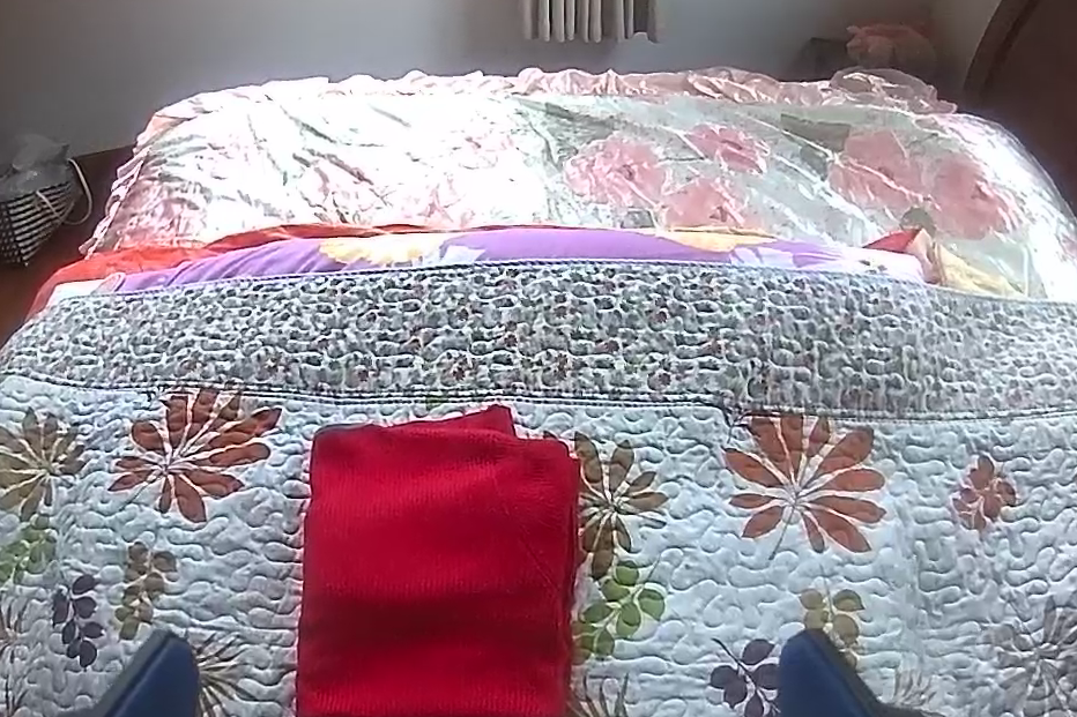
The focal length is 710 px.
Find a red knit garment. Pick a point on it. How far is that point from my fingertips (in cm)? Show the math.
Where the fingertips would meet: pixel (494, 639), depth ~ 12.9 cm
Red knit garment: pixel (443, 549), depth ~ 57.5 cm
Ahead = object depth - fingertip depth = 57.5 - 12.9 = 44.6 cm
Right of the fingertips ~ -3.8 cm
Down from the fingertips ~ 4.9 cm
Straight-line distance = sqrt(ahead**2 + right**2 + down**2) = sqrt(44.6**2 + (-3.8)**2 + 4.9**2) = 45.0 cm
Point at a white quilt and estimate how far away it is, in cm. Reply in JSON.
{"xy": [1002, 495], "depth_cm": 56.6}
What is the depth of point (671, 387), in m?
0.663
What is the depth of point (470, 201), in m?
1.227
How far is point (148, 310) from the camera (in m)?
0.798
